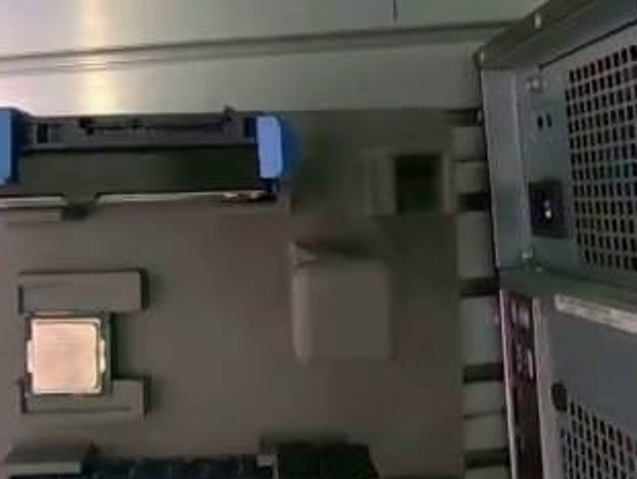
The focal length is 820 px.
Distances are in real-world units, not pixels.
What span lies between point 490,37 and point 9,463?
0.288 m

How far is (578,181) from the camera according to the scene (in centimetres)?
31.5

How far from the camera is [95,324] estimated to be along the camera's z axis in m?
0.354

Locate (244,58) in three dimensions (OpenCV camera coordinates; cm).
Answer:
(-3.5, -8.5, 37.4)

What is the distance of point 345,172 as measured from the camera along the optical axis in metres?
0.373

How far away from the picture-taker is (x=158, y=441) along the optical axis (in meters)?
0.370

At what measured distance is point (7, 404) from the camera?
362mm

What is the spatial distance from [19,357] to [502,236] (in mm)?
224

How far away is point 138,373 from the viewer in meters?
0.367

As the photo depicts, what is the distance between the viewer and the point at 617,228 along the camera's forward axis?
28.5 cm

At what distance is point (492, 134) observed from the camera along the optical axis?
37.5cm

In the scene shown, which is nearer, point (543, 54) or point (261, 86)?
point (543, 54)

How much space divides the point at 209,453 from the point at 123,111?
161 mm

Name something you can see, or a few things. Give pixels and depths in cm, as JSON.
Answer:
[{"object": "disk", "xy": [76, 158], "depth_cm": 21.7}, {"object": "chip", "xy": [68, 359], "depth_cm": 35.2}]

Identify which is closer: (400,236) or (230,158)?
(230,158)

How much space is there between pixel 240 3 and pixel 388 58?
7.4 centimetres

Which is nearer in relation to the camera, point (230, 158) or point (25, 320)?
point (230, 158)

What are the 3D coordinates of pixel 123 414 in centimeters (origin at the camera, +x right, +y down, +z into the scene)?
(-8.6, 7.6, 35.9)
